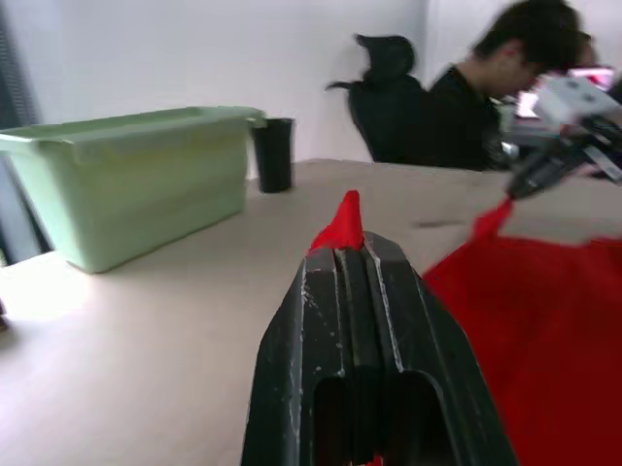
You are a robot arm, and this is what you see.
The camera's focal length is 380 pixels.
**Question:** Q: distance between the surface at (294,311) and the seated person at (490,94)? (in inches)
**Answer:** About 42 inches.

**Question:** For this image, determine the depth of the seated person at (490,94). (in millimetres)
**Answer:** About 959 millimetres.

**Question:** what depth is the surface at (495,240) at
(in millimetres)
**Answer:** About 355 millimetres.

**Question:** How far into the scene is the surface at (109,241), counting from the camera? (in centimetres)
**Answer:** About 36 centimetres.

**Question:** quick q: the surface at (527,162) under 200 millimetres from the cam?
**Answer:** No.

